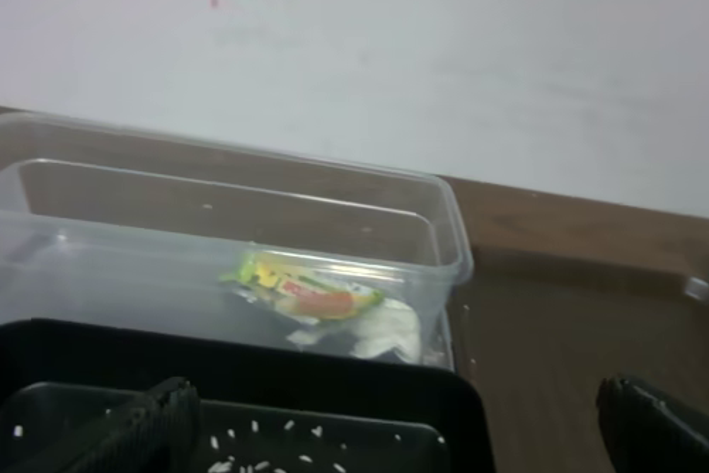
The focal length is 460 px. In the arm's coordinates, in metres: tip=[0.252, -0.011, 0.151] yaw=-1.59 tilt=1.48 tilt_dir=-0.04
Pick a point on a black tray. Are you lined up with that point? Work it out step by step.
Black tray: pixel (40, 375)
Going straight down, the gripper lands: below the image
Offset right in the image ≈ -0.175 m
Offset up in the image ≈ 0.118 m
Image right, in the arm's axes = (cos(yaw), sin(yaw)) = (cos(-1.59), sin(-1.59)) = (-0.019, -1.000)
Image up, in the arm's axes = (-sin(yaw), cos(yaw)) = (1.000, -0.019)
Move = offset right * image right + offset up * image up = -0.175 * (-0.019, -1.000) + 0.118 * (1.000, -0.019) = (0.121, 0.173) m
Target = tip + move = (0.252, -0.011) + (0.121, 0.173) = (0.373, 0.162) m
Length of the move = sqrt(0.121^2 + 0.173^2) = 0.211 m
Lined up (within 0.02 m)? 0.211 >= 0.02, so no
